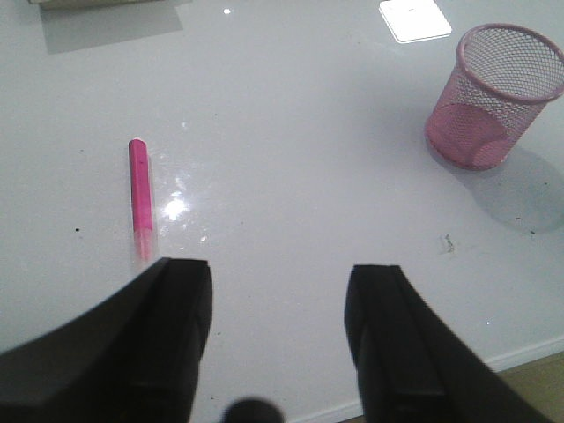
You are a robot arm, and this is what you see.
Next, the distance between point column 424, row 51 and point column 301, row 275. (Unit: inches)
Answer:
11.7
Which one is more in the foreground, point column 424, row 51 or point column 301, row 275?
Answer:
point column 301, row 275
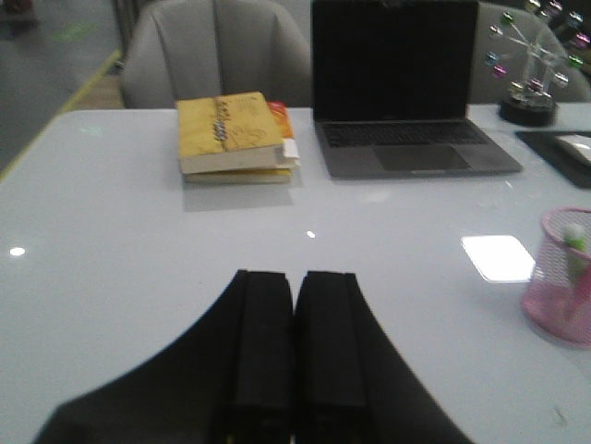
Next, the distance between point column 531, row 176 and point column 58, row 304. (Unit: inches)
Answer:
25.4
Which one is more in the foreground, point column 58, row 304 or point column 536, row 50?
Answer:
point column 58, row 304
